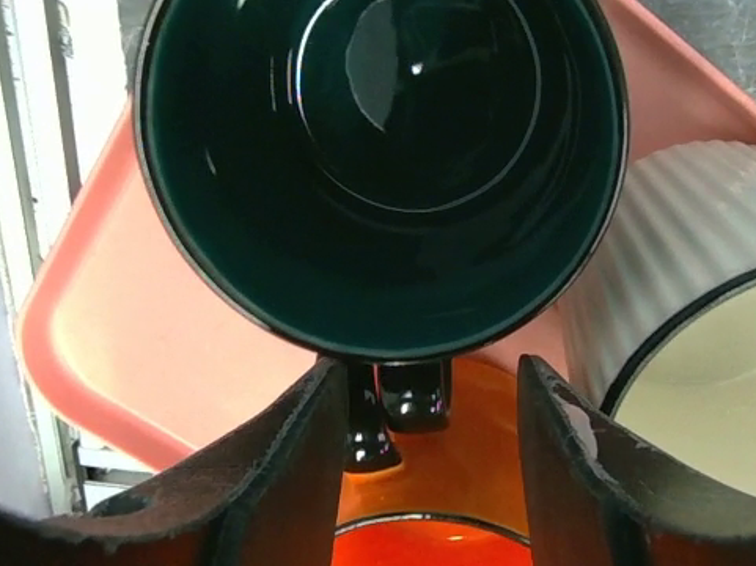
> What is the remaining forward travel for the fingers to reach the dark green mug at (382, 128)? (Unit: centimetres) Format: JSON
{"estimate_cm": 5.3}
